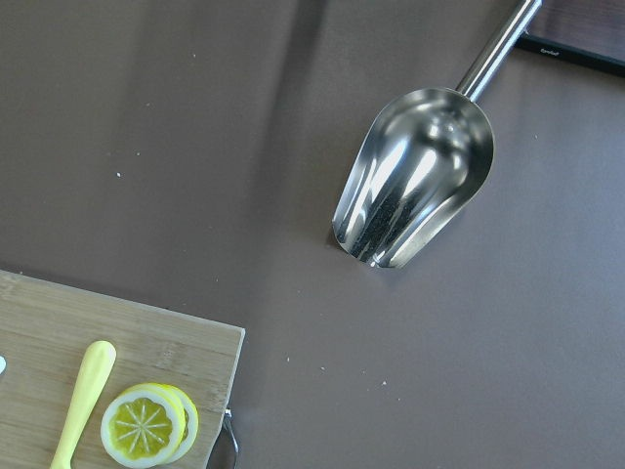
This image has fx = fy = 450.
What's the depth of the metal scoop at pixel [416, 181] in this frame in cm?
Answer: 36 centimeters.
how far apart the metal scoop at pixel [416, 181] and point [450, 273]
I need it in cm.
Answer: Roughly 8 centimeters in a straight line.
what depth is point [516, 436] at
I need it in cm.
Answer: It's about 37 centimeters away.
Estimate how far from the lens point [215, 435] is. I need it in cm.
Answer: Maybe 35 centimeters.
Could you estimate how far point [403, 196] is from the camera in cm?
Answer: It's roughly 36 centimeters from the lens.
